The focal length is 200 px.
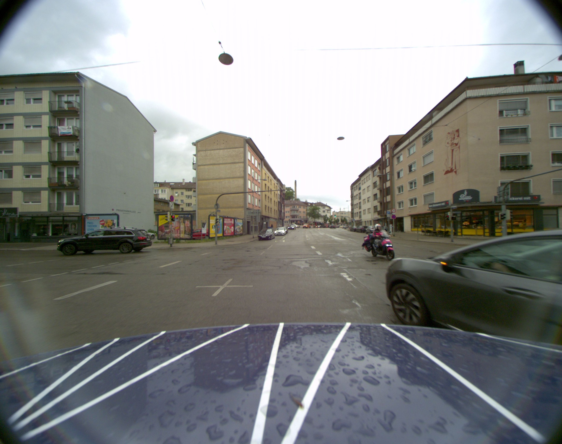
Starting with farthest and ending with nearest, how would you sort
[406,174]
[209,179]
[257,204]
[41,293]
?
[257,204] → [209,179] → [406,174] → [41,293]

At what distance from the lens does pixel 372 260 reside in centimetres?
999

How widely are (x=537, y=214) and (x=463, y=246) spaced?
321 inches

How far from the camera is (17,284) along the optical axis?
21.2ft

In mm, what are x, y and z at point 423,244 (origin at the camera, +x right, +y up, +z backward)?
(16732, -2367, -23379)

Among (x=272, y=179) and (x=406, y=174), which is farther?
(x=272, y=179)

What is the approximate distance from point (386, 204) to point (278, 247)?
33.5 m

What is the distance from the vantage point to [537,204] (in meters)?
19.5

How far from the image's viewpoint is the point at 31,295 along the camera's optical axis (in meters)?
5.49

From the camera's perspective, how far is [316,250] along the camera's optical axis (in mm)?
18854

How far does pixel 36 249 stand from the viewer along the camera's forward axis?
57.6 ft

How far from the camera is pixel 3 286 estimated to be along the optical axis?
6.32 metres

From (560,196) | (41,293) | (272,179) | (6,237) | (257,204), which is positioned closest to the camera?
(41,293)

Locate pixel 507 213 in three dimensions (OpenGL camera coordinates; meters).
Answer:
(23.02, 1.14, -20.13)

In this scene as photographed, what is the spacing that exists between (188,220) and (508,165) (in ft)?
119

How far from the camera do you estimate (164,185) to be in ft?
235

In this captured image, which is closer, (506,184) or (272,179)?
(506,184)

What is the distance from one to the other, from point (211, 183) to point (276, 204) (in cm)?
2800

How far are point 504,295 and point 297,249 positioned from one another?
18.2 metres

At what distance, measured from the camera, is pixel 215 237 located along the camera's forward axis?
24.5 metres

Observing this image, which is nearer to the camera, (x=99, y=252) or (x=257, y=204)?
(x=99, y=252)

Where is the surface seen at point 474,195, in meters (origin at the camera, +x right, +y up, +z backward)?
(20.09, 2.95, -20.65)

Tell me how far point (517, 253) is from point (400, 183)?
21.7 m
